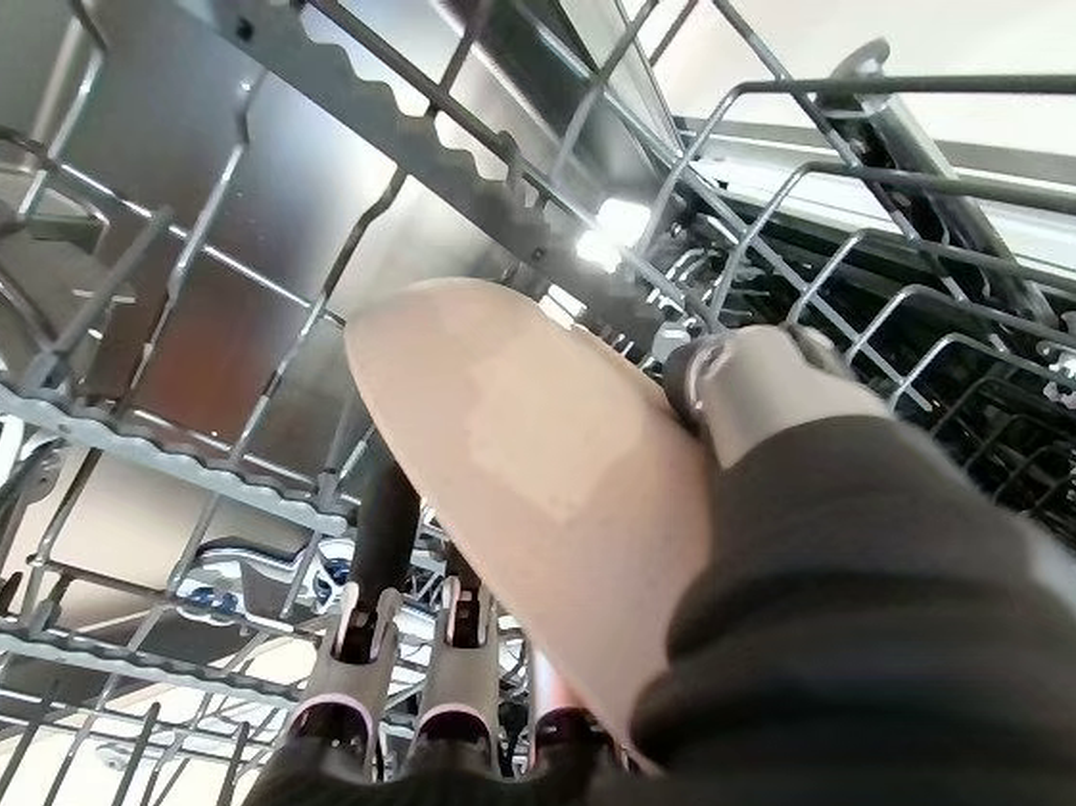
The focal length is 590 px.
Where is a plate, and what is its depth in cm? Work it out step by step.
Pixel: (522, 457)
Edge pixels: (460, 551), (664, 395)
Size in pixels = √((664 - 460)² + (551 - 395)²) = 257 px
True size ≈ 4.0 cm
Depth = focal length · true size / size in pixels = 590 · 4.0 / 257 = 9.2 cm
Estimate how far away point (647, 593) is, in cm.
7.1
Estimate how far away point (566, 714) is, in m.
0.087
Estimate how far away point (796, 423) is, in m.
0.067
